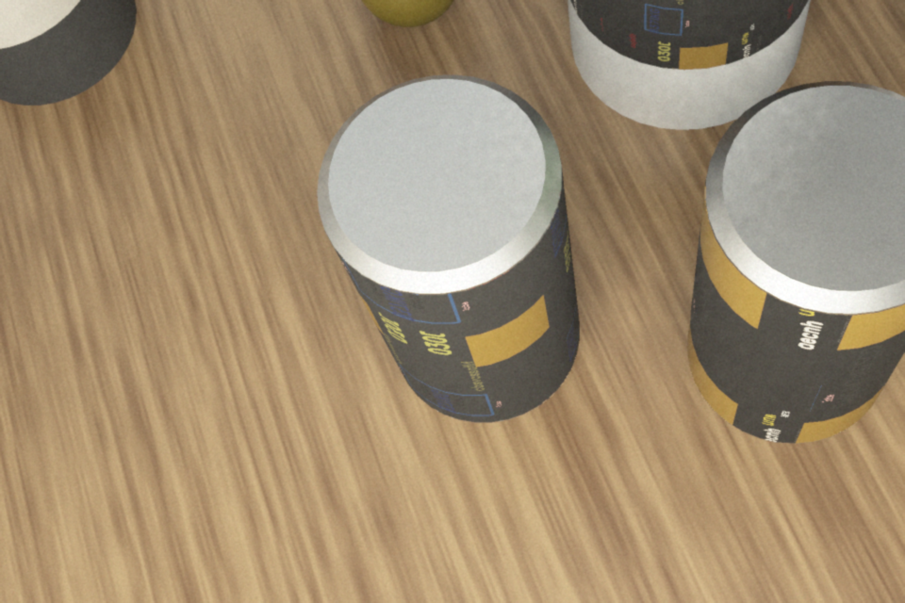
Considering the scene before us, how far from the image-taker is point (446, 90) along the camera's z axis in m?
0.32

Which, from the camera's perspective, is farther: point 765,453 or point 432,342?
point 765,453

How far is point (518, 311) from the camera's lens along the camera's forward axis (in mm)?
330

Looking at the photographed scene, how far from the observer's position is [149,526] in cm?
41.5

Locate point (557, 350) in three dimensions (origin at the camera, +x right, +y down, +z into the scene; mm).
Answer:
(34, 16, 380)

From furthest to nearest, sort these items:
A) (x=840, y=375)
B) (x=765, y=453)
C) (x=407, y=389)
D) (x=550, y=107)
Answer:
(x=550, y=107) > (x=407, y=389) > (x=765, y=453) > (x=840, y=375)

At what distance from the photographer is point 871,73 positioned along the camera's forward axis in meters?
0.44

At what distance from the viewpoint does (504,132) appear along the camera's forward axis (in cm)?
31.5

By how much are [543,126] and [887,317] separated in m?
0.10

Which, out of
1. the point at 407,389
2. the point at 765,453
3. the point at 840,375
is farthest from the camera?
the point at 407,389

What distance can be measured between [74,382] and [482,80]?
209 millimetres

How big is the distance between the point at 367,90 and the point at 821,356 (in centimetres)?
22.8

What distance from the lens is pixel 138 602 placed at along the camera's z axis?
405 millimetres

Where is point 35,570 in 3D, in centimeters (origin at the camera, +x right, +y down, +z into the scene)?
(-14.6, 9.4, 41.4)

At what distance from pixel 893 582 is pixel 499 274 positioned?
0.17m

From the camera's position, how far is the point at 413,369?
37.5cm

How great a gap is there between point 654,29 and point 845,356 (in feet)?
0.45

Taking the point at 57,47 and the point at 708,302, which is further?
the point at 57,47

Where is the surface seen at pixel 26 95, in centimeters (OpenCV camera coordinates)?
(-17.4, -8.4, 48.6)

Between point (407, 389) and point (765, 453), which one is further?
point (407, 389)

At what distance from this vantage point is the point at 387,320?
337mm

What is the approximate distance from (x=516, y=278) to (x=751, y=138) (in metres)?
0.07

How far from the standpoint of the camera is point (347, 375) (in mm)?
426
